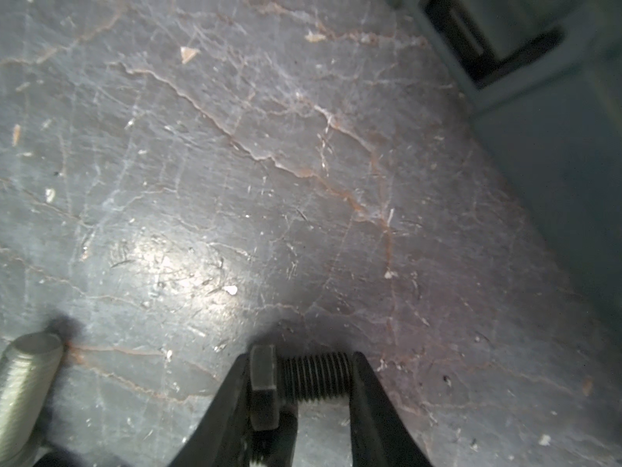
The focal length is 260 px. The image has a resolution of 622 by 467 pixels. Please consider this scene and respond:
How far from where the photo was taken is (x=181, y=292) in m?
0.095

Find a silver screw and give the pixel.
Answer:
[16,387]

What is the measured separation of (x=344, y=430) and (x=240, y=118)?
11.6 centimetres

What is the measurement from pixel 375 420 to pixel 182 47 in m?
0.117

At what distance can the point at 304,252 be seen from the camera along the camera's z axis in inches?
3.69

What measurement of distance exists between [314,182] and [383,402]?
64mm

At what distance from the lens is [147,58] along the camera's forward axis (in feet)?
0.271

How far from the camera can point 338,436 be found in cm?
10.6

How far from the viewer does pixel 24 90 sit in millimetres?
84

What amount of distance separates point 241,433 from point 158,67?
111 mm

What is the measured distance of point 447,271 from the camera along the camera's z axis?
95mm

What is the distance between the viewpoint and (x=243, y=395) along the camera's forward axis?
0.250 ft

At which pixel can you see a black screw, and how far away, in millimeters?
(310, 378), 89 millimeters

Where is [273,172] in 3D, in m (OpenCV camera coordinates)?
(-0.013, -0.020, 0.089)

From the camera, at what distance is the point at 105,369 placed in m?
0.100

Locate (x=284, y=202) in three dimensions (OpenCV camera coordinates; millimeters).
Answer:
(-10, -10, 91)
